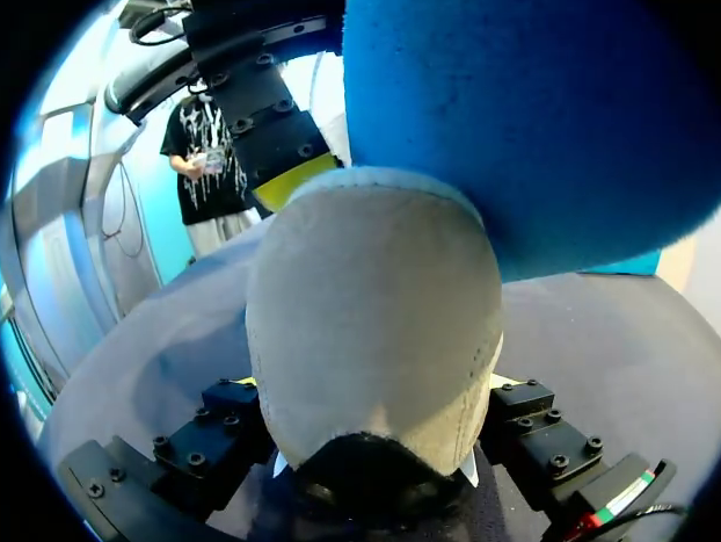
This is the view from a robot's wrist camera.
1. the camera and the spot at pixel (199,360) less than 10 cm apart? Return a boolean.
false
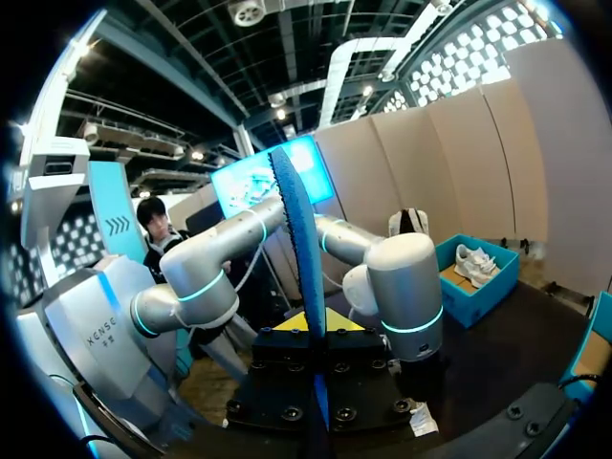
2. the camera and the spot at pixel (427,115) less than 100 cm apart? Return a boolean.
false
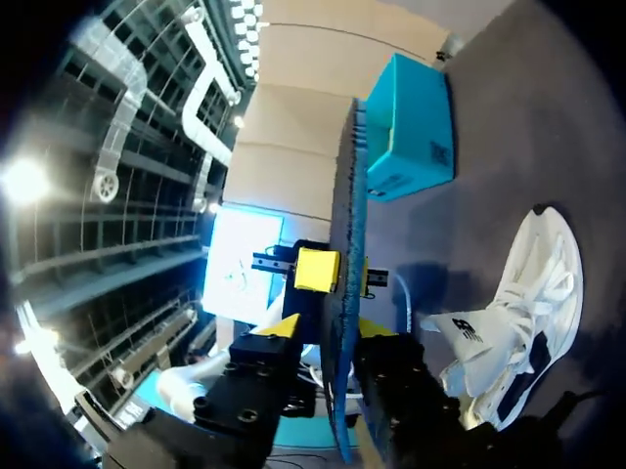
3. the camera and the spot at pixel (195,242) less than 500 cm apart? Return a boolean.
false
